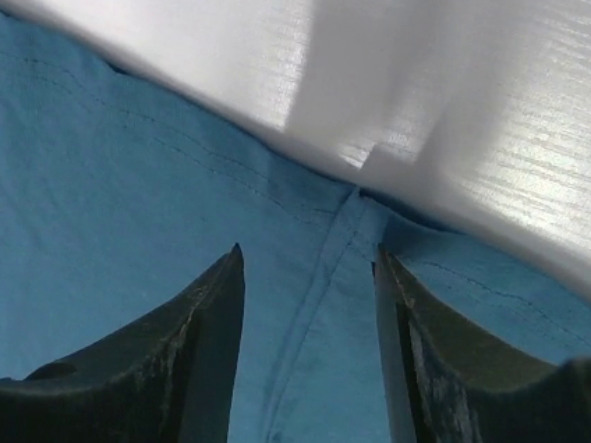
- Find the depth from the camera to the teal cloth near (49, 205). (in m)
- 0.205 meters
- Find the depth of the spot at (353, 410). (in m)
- 0.226 meters
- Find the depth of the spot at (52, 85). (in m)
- 0.170 meters
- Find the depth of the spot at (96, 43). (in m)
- 0.157 meters
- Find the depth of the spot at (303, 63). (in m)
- 0.141 meters
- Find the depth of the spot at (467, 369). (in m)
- 0.072 meters
